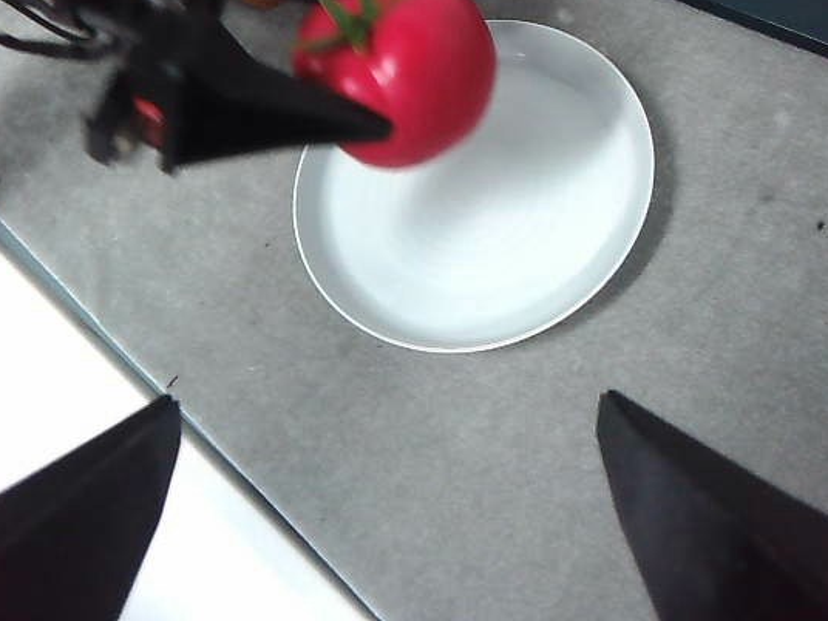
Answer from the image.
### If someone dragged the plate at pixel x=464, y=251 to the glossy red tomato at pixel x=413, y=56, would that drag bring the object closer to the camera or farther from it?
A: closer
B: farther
A

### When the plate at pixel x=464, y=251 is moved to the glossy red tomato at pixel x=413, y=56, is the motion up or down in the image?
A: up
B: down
A

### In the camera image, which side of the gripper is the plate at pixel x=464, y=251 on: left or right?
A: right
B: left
A

